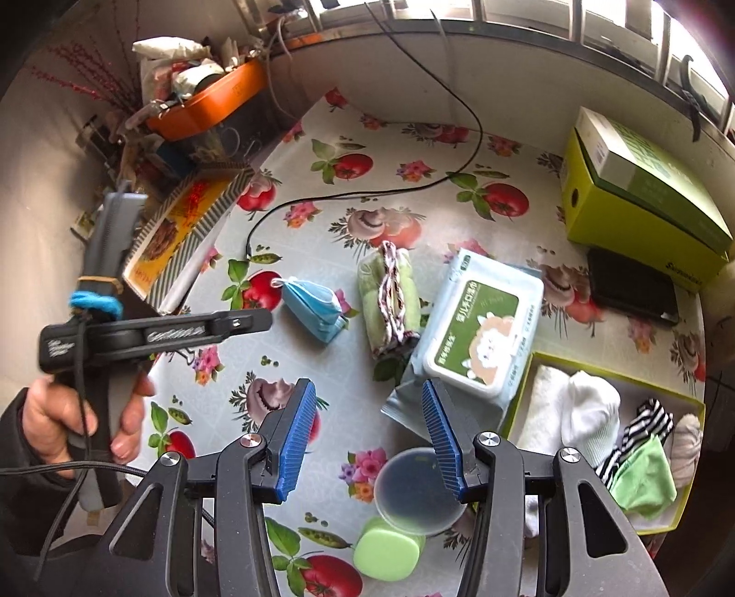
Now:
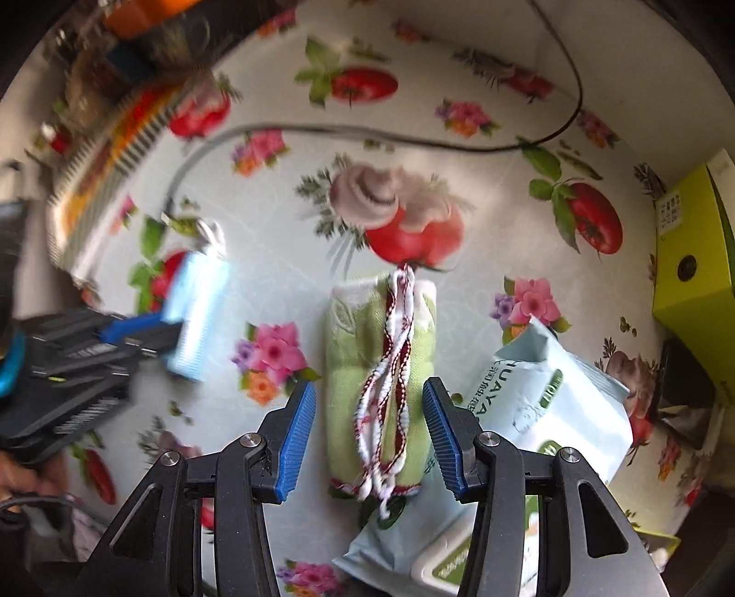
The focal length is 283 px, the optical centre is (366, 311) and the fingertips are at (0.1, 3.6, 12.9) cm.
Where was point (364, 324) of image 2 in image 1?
[375, 268]
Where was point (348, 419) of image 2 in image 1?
[376, 310]
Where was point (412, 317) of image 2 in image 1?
[395, 257]
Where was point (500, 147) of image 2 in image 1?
[437, 181]
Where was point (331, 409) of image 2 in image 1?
[366, 312]
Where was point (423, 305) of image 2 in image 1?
[402, 256]
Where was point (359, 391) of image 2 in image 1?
[378, 295]
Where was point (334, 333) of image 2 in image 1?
[362, 278]
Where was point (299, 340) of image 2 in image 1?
[345, 297]
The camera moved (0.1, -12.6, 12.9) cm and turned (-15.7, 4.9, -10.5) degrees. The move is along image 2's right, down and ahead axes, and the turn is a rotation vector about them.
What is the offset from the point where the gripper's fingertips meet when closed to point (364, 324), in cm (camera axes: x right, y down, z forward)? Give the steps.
In image 1: (375, 268)
Lens distortion: small
With the camera's turn undone = (375, 268) rotated by (15.7, -4.9, 10.5) degrees = (366, 184)
Parallax in y = 184 − 324 = -140 px
Pixels from centre = 184 − 311 = -127 px
Depth = (focal length × move down − pixels from centre × move ahead) ÷ parallax = (283 × (-12.6) − (-127) × 12.9) ÷ (-140) = (-3565.8 − (-1638.3)) ÷ (-140) = -1927.5 ÷ (-140) = 13.8 cm
Right of the camera = (x − centre x) × depth ÷ focal length = (364 − 366) × 13.8 ÷ 283 = -0.1 cm
Down from the camera = (y − centre y) × depth ÷ focal length = (324 − 311) × 13.8 ÷ 283 = 0.6 cm
Offset = (right, down, depth) − fingertips = (-0.1, 0.6, 13.8) − (0.1, 3.6, 12.9) = (-0.2, -3.0, 0.9) cm
Between the fingers? no
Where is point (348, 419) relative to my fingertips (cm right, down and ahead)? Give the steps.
In image 1: (376, 310)
Lens distortion: small
With the camera's turn undone = (376, 310) rotated by (15.7, -4.9, 10.5) degrees = (359, 230)
Parallax in y = 230 − 419 = -189 px
Pixels from centre = 230 − 311 = -81 px
Depth = (focal length × move down − pixels from centre × move ahead) ÷ parallax = (283 × (-12.6) − (-81) × 12.9) ÷ (-189) = (-3565.8 − (-1044.9)) ÷ (-189) = -2520.9 ÷ (-189) = 13.3 cm
Right of the camera ≈ -0.9 cm
Down from the camera ≈ 5.4 cm
Offset = (right, down, depth) − fingertips = (-0.9, 5.4, 13.3) − (0.1, 3.6, 12.9) = (-1.0, 1.8, 0.4) cm
Between the fingers? no
